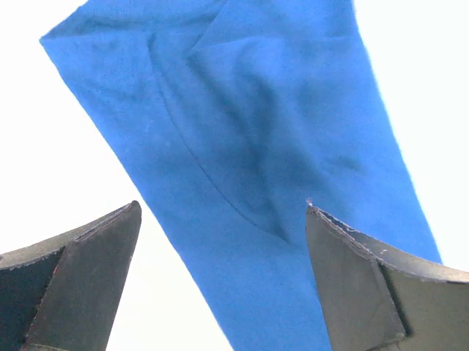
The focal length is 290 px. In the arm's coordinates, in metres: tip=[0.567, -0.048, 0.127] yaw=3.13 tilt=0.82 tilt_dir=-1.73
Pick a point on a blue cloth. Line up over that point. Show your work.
Blue cloth: pixel (238, 110)
Where the gripper would land: (209, 189)
Offset right in the image: about 0.024 m
Offset up in the image: about 0.068 m
Image right, in the arm's axes = (cos(yaw), sin(yaw)) = (cos(3.13), sin(3.13)) = (-1.000, 0.012)
Image up, in the arm's axes = (-sin(yaw), cos(yaw)) = (-0.012, -1.000)
Move = offset right * image right + offset up * image up = 0.024 * (-1.000, 0.012) + 0.068 * (-0.012, -1.000) = (-0.025, -0.068) m
Goal = tip + move = (0.567, -0.048) + (-0.025, -0.068) = (0.542, -0.116) m
Distance to move = sqrt((-0.025)^2 + (-0.068)^2) = 0.072 m
Lined up already (within 0.02 m)? 0.072 >= 0.02, so no
